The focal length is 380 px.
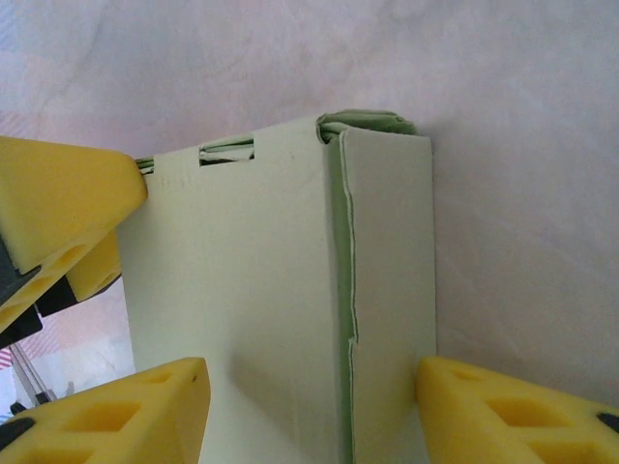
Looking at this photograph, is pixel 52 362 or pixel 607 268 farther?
pixel 52 362

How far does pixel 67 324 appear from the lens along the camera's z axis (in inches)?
14.44

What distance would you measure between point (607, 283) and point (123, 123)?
0.737ft

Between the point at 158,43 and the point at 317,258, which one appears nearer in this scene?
the point at 317,258

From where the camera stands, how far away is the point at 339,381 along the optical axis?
0.073 m

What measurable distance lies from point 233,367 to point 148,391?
2.4cm

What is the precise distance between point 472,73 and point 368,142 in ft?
0.116

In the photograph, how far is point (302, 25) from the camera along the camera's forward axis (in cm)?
11.6

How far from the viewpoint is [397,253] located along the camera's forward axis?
81mm

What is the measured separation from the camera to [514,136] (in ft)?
0.268

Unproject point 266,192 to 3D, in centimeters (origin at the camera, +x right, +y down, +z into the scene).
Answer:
(-0.8, -0.8, 7.8)

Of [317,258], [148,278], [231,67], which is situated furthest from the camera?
[231,67]

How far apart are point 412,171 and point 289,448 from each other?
6.8 centimetres

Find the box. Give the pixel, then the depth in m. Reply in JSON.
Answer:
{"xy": [243, 291], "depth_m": 0.087}

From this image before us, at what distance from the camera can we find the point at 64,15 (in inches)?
9.79

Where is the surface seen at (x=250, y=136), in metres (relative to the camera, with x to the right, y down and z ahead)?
(-0.011, -0.020, 0.079)

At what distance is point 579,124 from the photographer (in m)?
0.074

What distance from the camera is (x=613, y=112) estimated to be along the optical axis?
0.070 m
